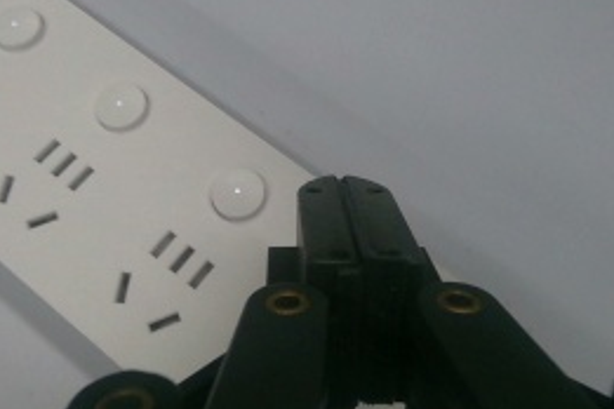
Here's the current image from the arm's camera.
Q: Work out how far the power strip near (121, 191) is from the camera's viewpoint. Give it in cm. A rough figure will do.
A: About 13 cm.
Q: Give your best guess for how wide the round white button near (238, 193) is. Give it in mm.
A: Maybe 14 mm.
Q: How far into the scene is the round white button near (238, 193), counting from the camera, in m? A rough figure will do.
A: Maybe 0.13 m.
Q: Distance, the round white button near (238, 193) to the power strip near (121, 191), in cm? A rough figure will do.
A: Somewhere around 3 cm.
